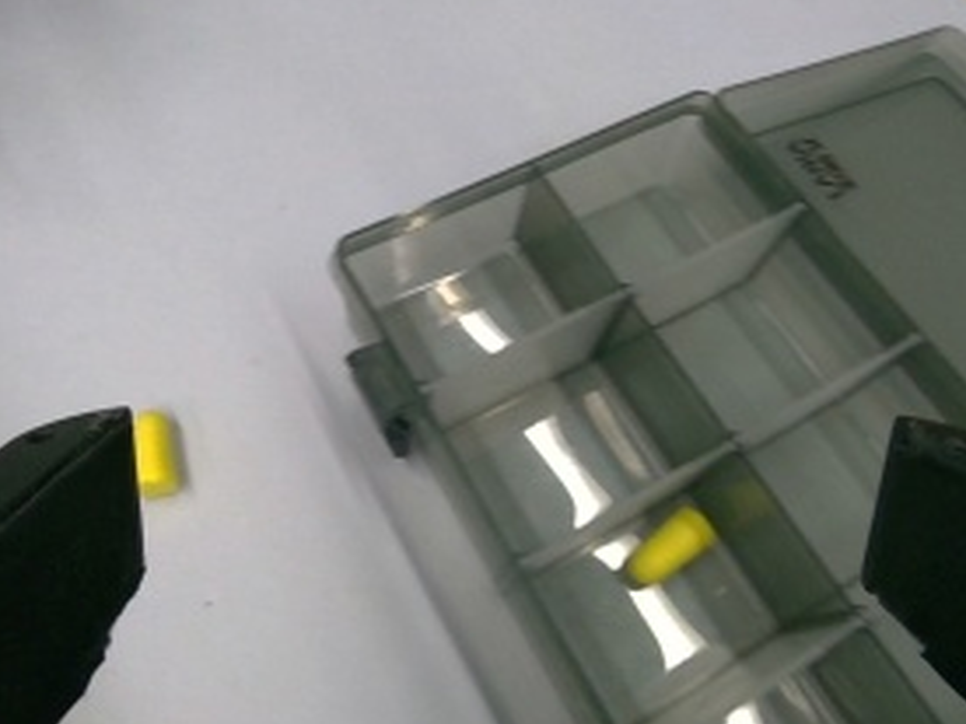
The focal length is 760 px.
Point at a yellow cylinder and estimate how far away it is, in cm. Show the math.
Pixel: (680, 540)
Endpoints: (635, 585), (704, 516)
Size in pixels = sqrt((704 - 635)**2 + (585 - 516)**2) = 98 px
True size ~ 2.7 cm
Distance from the camera = focal length * true size / size in pixels = 760 * 2.7 / 98 = 20.9 cm
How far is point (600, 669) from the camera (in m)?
0.204
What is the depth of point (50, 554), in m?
0.069
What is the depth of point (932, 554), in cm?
7.9
